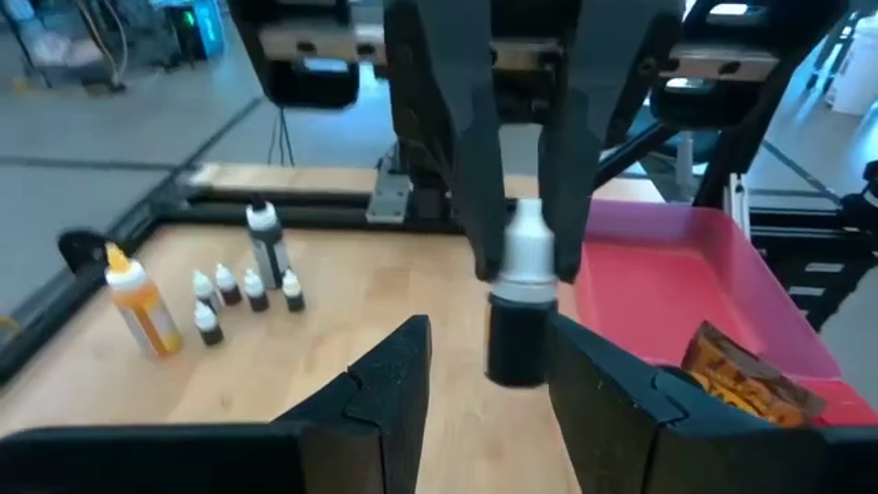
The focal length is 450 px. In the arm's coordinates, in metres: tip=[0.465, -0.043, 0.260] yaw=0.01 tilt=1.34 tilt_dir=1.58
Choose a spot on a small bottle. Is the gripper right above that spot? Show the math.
Small bottle: at (517, 323)
Spot straight below the gripper: (483, 329)
Error right in the image ≈ 0.008 m
Error up in the image ≈ -0.001 m
Image right, in the arm's axes = (cos(yaw), sin(yaw)) = (cos(0.01), sin(0.01)) = (1.000, 0.010)
Image up, in the arm's axes = (-sin(yaw), cos(yaw)) = (-0.010, 1.000)
Move = error right × image right + error up × image up = 0.008 × (1.000, 0.010) + (-0.001) × (-0.010, 1.000) = (0.008, -0.001) m
Target = tip + move = (0.465, -0.043) + (0.008, -0.001) = (0.473, -0.044) m
Length of the move = √(0.008² + (-0.001)²) = 0.008 m
Lined up (within 0.02 m)? 0.008 < 0.02, so yes
